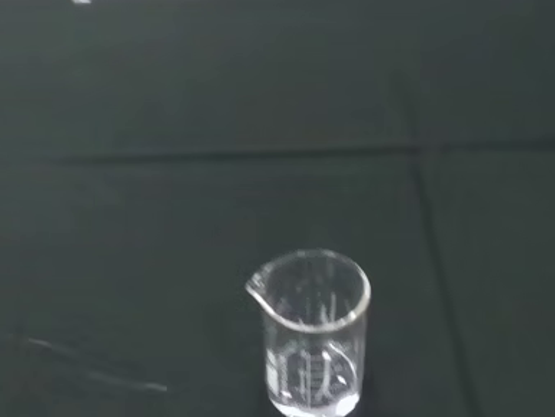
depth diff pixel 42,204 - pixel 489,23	-21.7 centimeters
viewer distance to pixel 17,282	67.4 centimeters
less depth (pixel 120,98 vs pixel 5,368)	Pixel 5,368
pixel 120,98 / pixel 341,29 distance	25.6 centimeters
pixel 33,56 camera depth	91.7 centimeters
